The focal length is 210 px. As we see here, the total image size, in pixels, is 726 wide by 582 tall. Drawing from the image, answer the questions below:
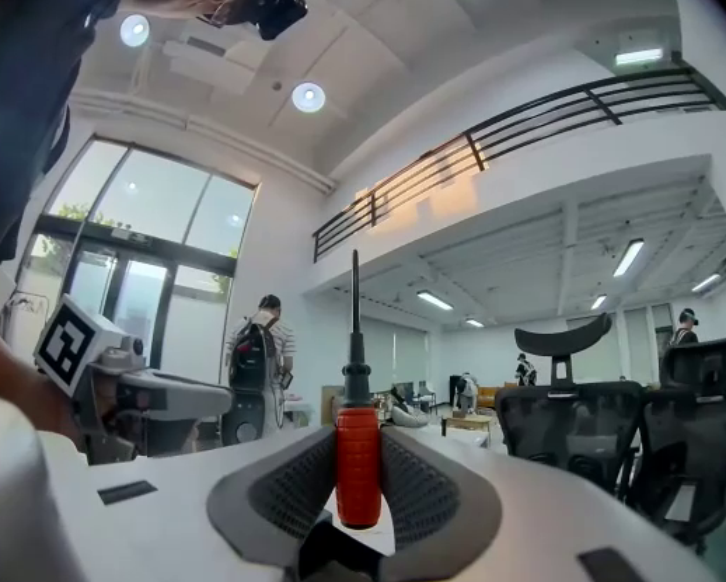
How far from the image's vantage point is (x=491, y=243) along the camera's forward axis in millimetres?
2507

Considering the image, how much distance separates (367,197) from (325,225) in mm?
1101

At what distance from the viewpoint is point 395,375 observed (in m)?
5.354

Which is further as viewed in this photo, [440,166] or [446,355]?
[446,355]

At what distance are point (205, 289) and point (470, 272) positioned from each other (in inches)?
169.40

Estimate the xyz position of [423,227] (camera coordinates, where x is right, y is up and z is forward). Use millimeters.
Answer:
(625, 658, 2130)

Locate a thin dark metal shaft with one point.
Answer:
[356,296]

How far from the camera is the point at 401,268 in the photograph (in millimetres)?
3303

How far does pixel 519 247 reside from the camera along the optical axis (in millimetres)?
2508

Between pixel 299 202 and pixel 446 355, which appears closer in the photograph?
pixel 299 202

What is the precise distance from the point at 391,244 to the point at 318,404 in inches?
121.27

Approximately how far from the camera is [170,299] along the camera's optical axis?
8.168 ft

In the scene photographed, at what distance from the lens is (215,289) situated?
301.8 centimetres

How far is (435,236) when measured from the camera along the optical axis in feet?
6.878

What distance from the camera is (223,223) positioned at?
328.9 centimetres

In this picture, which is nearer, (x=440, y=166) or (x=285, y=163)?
(x=440, y=166)

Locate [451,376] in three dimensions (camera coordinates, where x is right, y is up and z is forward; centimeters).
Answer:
(289.4, -270.3, 616.4)

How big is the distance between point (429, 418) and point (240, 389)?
5.277 metres
